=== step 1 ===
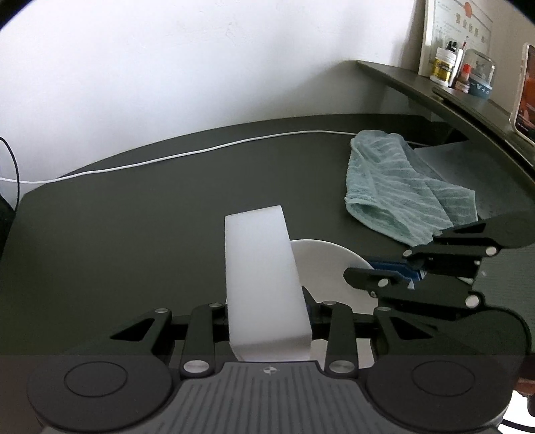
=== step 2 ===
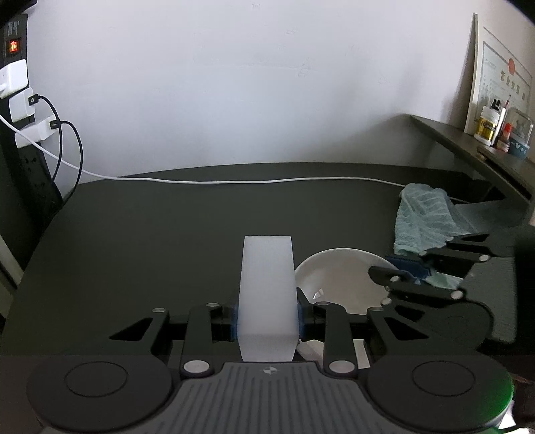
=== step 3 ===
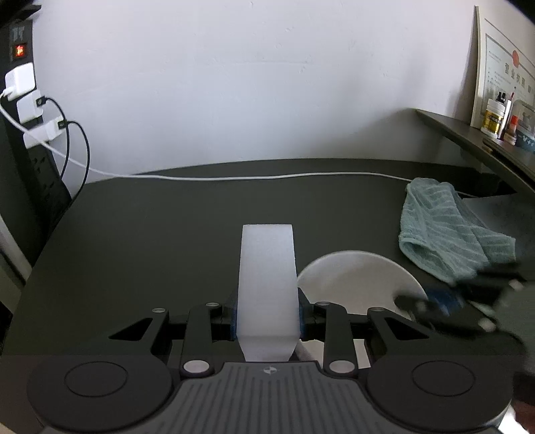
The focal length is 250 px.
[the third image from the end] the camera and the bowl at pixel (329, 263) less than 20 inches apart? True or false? true
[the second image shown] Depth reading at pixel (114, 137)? 13.9 inches
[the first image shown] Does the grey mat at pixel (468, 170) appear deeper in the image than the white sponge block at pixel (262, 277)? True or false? true
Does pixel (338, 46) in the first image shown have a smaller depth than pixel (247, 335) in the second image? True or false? false
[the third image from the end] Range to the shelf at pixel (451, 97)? 9.9 inches
